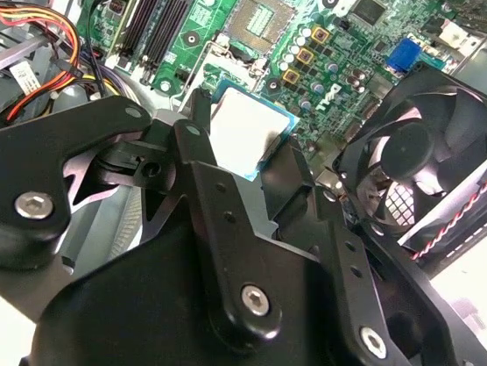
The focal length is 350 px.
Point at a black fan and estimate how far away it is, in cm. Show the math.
Pixel: (427, 147)
Endpoints: (354, 203), (474, 91)
Size in pixels = sqrt((474 - 354)^2 + (203 - 91)^2) = 164 px
True size ≈ 9.3 cm
Distance = focal length * true size / size in pixels = 350 * 9.3 / 164 = 19.8 cm
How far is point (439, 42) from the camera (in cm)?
25.7
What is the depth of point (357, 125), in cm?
30.1
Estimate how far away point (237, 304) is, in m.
0.06
